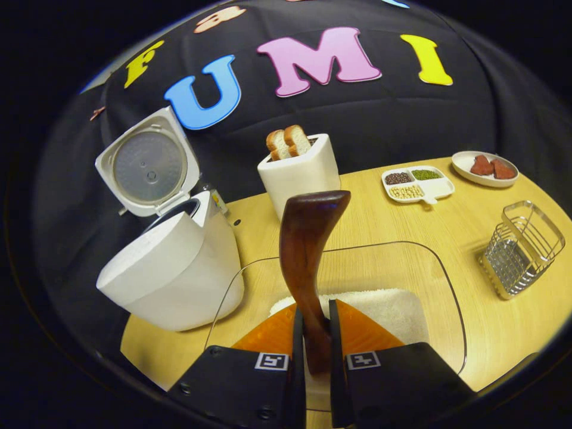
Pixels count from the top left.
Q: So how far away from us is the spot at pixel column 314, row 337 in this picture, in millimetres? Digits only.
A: 98
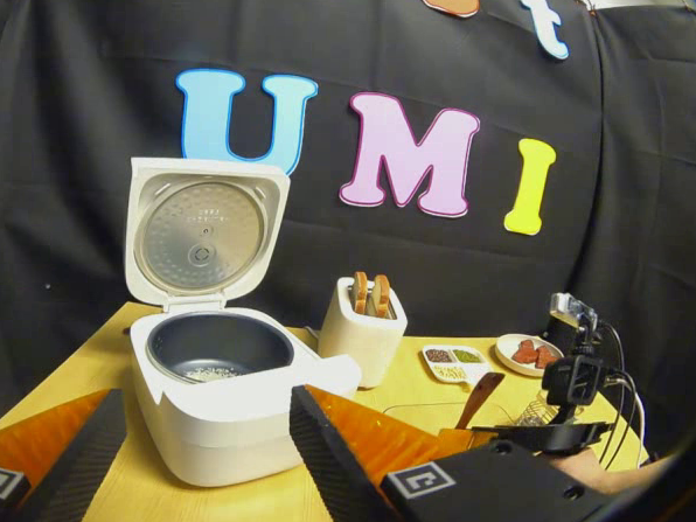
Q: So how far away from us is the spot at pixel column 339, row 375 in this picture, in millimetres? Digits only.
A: 404
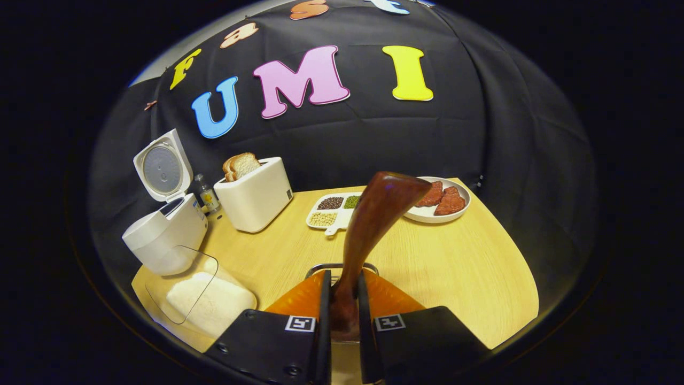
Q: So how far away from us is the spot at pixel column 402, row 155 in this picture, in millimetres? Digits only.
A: 589
